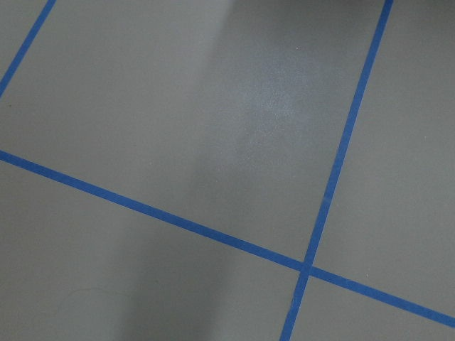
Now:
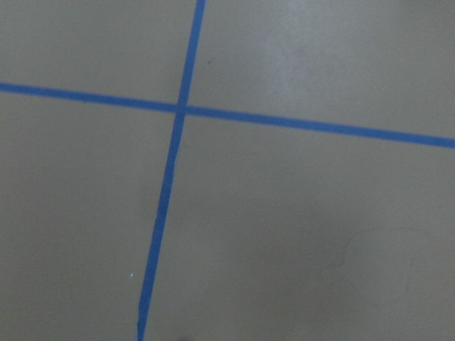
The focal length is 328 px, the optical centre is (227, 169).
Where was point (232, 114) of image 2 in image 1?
[11, 162]
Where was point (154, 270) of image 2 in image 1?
out of view
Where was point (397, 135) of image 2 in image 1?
[147, 209]
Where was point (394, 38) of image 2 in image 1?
[174, 123]
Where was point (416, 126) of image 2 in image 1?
[166, 205]
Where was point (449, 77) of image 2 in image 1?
[209, 166]
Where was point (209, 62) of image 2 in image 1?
[6, 111]
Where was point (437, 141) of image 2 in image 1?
[180, 221]
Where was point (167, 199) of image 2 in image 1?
out of view
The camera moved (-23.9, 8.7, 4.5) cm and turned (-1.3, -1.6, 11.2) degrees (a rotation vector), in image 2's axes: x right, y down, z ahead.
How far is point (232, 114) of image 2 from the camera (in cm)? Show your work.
In image 1: (11, 162)
Lens distortion: small
Without the rotation = (11, 162) rotated by (1.3, 1.6, -11.2) degrees = (26, 195)
Shift in x = 26 - 232 = -206 px
Pixels from centre = 26 - 227 = -201 px
Depth = (focal length · move right - pixels from centre · move ahead) / shift = (328 · (-23.9) - (-201) · 4.5) / (-206) = (-7839.2 - (-904.5)) / (-206) = -6934.7 / (-206) = 33.7 cm
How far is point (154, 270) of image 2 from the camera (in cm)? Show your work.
In image 1: out of view, so can't triangulate
Depth ≈ 30.8 cm
